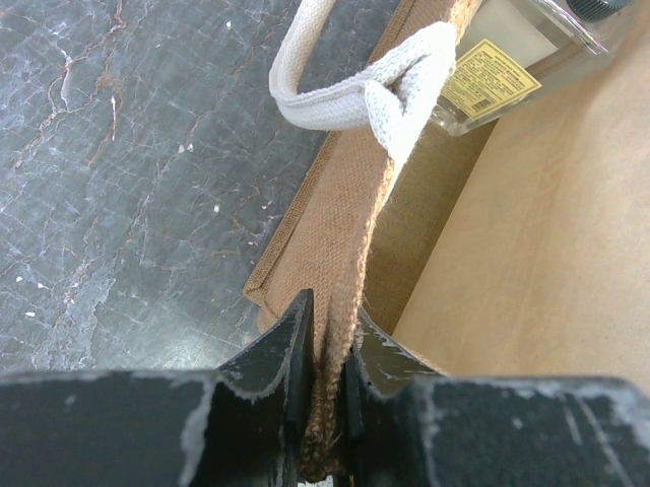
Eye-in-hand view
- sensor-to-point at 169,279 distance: 30.8 cm
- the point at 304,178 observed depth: 33.3 cm
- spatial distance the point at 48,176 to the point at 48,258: 6.0 cm
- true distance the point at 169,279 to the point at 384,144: 25.3 cm
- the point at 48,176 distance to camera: 28.7 cm
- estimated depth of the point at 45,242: 28.6 cm
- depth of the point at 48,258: 28.7 cm
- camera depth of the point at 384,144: 10.4 cm
